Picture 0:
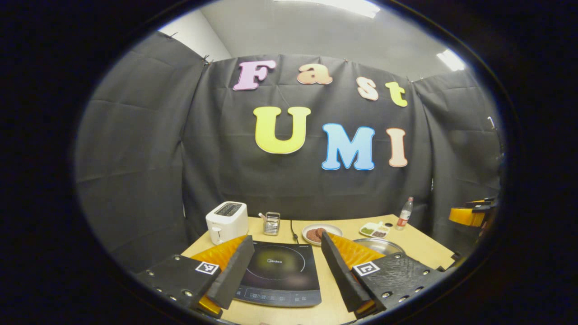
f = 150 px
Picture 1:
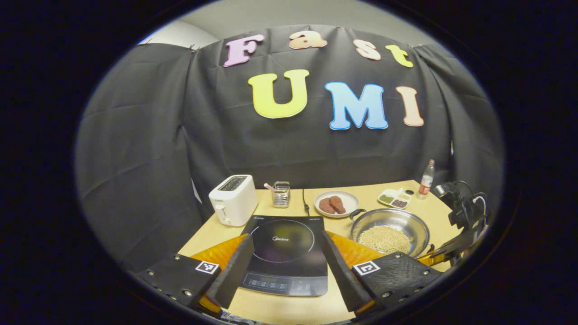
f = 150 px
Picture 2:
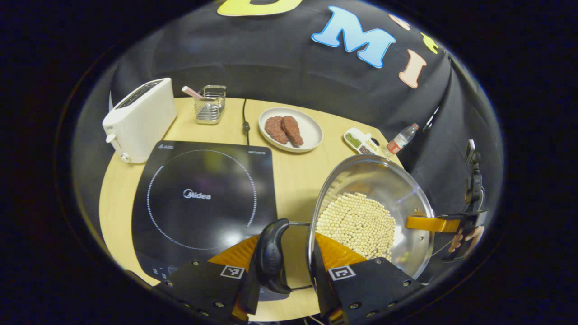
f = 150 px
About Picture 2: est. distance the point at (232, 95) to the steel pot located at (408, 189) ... 67.3 centimetres
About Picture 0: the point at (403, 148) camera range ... 84.8 centimetres
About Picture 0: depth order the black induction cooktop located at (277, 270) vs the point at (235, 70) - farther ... the point at (235, 70)
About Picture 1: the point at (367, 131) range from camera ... 73.0 centimetres
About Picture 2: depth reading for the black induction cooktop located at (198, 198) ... 21.3 centimetres
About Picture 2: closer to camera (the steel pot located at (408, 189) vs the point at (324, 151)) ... the steel pot located at (408, 189)
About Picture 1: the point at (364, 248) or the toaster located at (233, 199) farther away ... the toaster located at (233, 199)
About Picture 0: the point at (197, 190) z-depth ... 85.4 centimetres
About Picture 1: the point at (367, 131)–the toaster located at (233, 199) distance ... 79.4 centimetres
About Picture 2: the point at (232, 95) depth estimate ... 50.8 centimetres
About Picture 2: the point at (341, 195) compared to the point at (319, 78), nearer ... the point at (341, 195)
